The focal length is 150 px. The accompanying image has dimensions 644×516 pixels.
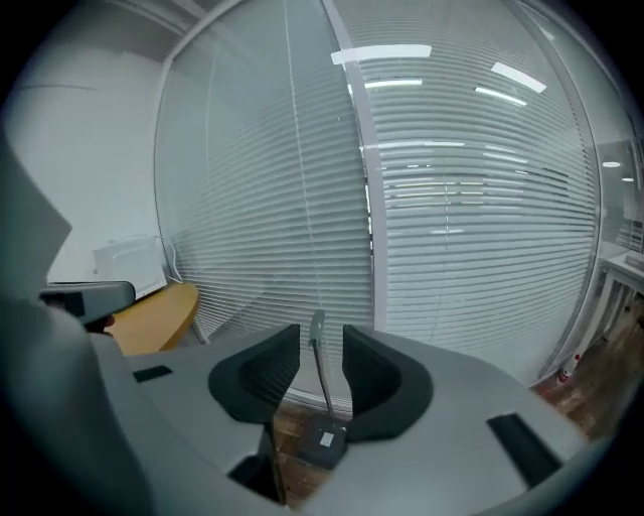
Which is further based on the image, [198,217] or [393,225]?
[198,217]

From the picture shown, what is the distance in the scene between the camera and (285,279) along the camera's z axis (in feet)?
1.382

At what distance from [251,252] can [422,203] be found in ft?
1.525

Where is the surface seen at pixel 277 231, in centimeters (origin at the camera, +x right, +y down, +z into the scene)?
(-12.3, -6.4, 39.1)

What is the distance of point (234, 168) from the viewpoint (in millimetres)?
380

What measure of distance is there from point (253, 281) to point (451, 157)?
62.2 cm

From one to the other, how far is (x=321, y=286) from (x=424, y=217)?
295 millimetres

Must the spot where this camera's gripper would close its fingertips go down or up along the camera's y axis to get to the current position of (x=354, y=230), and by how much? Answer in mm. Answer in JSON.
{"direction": "up", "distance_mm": 110}

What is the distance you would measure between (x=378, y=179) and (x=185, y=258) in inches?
31.98

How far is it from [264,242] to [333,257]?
201 millimetres

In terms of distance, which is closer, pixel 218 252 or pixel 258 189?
pixel 258 189

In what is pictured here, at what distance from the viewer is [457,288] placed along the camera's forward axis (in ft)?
0.971

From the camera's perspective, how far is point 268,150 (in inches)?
13.40

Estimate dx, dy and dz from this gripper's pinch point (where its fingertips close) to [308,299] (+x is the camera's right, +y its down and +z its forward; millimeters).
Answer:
(-36, 72, 310)

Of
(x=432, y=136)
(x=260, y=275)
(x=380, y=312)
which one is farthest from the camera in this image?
(x=260, y=275)

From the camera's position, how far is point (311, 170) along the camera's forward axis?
12.90 inches

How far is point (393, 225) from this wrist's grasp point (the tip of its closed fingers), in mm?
283

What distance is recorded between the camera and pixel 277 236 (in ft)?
1.296

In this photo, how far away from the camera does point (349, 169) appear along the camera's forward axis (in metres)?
0.305

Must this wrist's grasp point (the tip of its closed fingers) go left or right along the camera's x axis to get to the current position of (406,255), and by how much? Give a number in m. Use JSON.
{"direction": "right", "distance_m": 0.191}

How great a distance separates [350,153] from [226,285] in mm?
576

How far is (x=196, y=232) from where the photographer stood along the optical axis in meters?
0.490

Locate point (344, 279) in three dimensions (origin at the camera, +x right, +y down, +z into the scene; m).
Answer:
(0.052, 0.060, 0.372)

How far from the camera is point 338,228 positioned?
345mm

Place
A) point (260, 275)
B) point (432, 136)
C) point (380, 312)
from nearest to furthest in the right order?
point (432, 136) → point (380, 312) → point (260, 275)

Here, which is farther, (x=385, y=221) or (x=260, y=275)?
(x=260, y=275)

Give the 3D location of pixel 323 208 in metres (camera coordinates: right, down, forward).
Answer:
(0.000, -0.110, 0.343)
